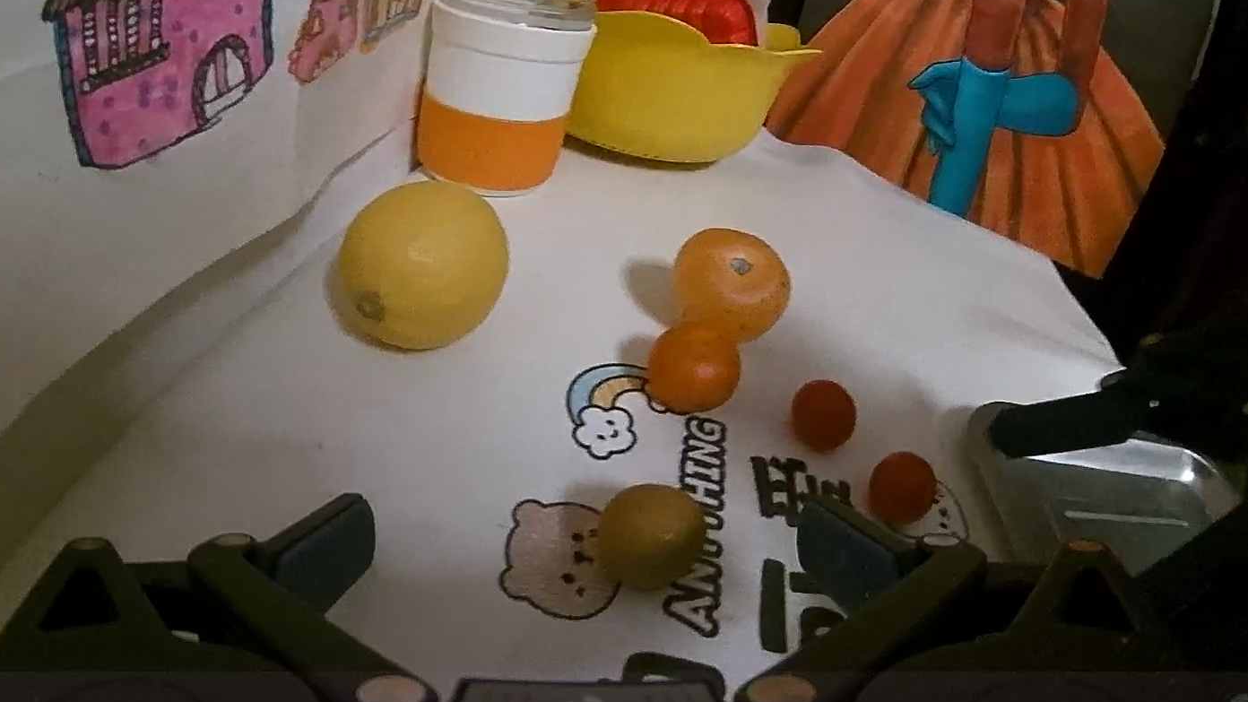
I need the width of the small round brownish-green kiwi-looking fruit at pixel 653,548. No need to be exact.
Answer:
~28 millimetres
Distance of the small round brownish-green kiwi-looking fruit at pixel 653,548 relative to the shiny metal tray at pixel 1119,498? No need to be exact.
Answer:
~247 millimetres
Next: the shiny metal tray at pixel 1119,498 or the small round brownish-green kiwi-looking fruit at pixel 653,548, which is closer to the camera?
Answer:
the small round brownish-green kiwi-looking fruit
